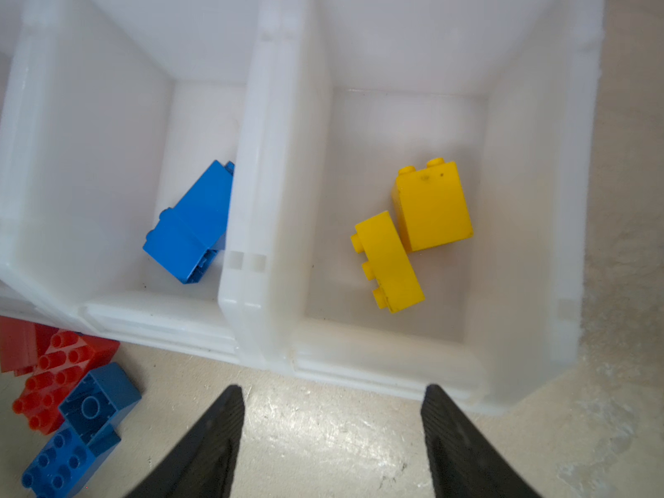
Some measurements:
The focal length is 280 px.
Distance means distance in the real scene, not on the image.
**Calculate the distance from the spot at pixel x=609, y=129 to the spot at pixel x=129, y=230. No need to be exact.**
roughly 31 centimeters

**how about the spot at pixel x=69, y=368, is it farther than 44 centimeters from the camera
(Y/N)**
N

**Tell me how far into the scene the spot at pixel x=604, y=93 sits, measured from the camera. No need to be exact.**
roughly 17 centimeters

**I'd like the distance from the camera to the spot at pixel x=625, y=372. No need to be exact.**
roughly 16 centimeters

